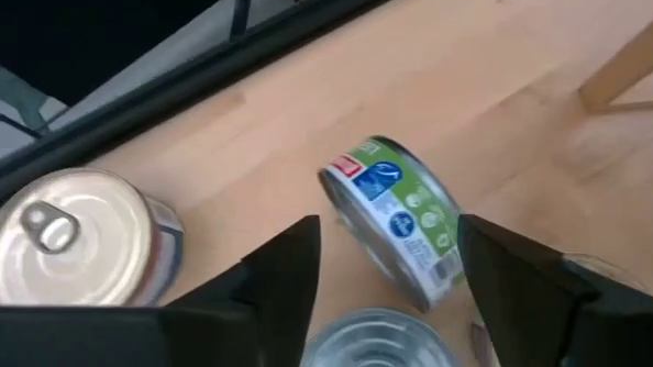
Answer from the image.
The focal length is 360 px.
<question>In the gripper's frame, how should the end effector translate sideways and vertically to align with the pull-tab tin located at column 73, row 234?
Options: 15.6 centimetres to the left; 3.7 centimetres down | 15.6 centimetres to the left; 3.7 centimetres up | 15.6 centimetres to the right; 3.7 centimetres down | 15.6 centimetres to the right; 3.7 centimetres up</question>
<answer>15.6 centimetres to the left; 3.7 centimetres down</answer>
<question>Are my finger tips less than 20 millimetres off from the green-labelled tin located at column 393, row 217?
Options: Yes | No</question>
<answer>No</answer>
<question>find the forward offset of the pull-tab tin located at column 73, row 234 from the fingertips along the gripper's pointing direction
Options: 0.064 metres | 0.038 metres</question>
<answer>0.064 metres</answer>
